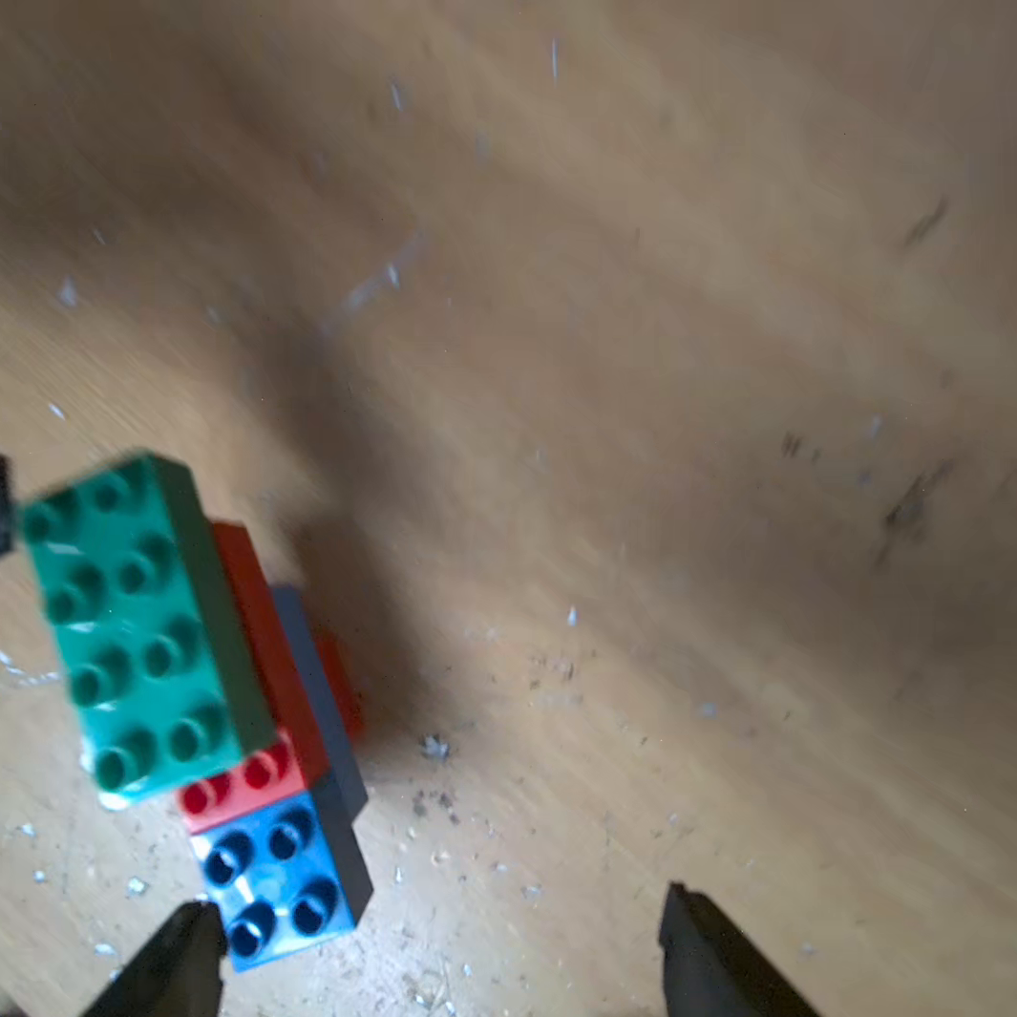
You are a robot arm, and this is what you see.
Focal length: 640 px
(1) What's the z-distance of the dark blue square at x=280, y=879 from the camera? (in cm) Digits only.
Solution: 14.6
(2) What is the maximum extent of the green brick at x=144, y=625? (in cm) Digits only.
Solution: 6.1
